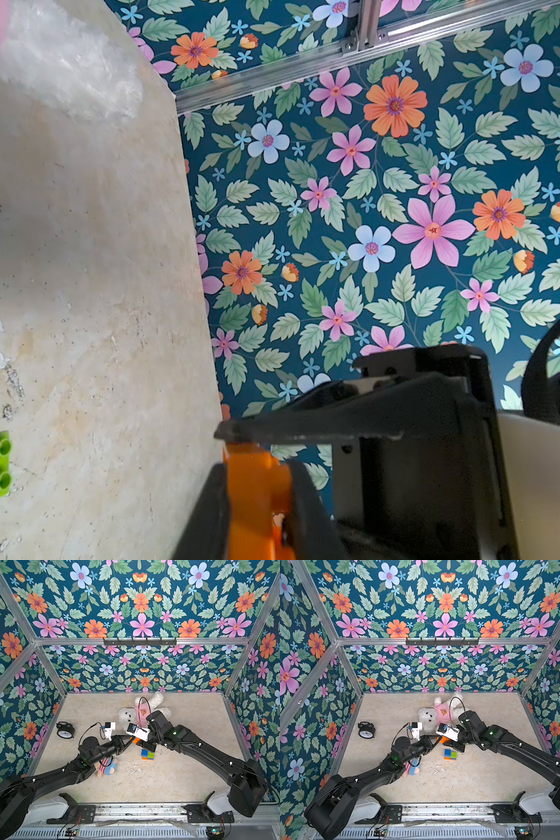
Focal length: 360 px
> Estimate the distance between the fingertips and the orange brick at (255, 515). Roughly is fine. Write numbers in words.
nineteen millimetres
